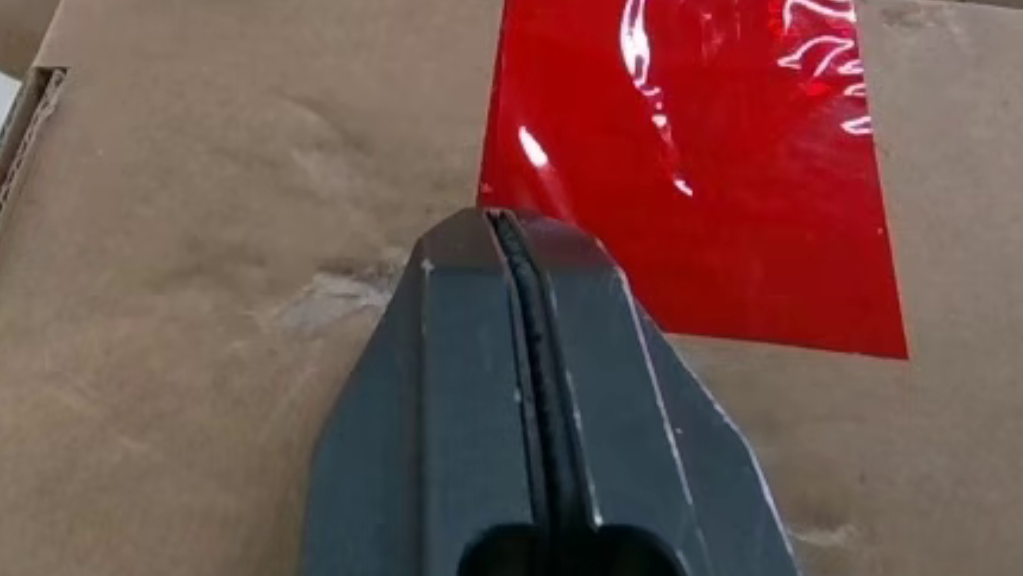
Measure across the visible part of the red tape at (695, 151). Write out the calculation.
Actual size: about 4.7 cm
Opposite edges: (489, 127), (876, 173)
Size in the image = sqrt((876 - 489)^2 + (173 - 127)^2) = 390 px
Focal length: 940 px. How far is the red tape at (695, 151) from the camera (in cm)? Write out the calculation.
Distance = focal length * actual size / size in the image = 940 * 4.7 / 390 = 11.3 cm
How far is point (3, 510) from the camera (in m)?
0.09
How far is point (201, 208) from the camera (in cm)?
11.0
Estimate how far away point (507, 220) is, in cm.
8.9
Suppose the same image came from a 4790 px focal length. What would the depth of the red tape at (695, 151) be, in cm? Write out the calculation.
Distance = focal length * actual size / size in the image = 4790 * 4.7 / 390 = 57.7 cm
